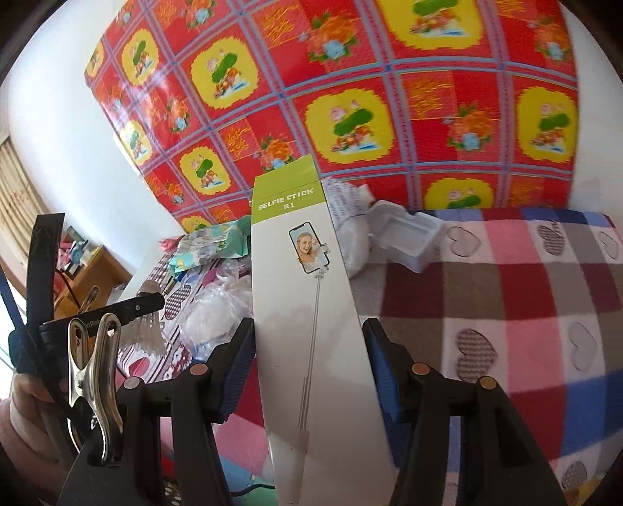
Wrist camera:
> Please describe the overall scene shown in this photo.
A black gripper is positioned around a tall white box with a green top that bears a picture of a phone on a stick. Behind it are checked fabric, a clear plastic tray and several plastic wrappings, with a bright red and yellow patterned covering on the wall. A metal clip and part of a person's hand are visible at the left.
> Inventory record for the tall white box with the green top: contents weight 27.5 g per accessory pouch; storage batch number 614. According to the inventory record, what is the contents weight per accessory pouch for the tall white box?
27.5 g
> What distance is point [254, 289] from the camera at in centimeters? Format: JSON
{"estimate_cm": 12.1}
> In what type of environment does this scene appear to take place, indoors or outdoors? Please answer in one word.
Indoors
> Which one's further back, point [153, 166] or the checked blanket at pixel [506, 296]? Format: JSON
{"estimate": "point [153, 166]"}
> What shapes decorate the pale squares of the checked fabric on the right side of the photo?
Heart shapes
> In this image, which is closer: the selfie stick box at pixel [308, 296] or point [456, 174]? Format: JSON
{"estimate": "selfie stick box at pixel [308, 296]"}
